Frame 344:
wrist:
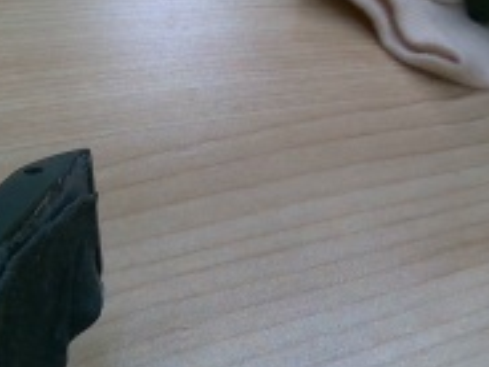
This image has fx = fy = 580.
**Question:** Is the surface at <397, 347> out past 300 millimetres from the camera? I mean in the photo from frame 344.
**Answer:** no

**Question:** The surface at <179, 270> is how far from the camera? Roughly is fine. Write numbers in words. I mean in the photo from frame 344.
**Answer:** one hundred twenty-seven millimetres

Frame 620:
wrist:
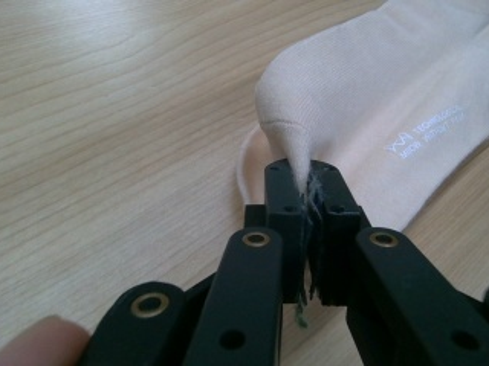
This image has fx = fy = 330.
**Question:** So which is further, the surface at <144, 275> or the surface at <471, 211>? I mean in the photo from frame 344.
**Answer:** the surface at <471, 211>

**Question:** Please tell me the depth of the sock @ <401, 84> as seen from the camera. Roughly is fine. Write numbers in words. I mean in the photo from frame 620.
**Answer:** one hundred forty-one millimetres

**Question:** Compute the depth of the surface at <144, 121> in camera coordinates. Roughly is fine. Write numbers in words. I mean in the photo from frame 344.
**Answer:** one hundred fifty-three millimetres

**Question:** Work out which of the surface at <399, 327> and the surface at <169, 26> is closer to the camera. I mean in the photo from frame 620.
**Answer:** the surface at <399, 327>

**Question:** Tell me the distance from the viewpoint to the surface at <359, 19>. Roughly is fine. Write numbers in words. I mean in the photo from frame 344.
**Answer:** one hundred ninety-six millimetres

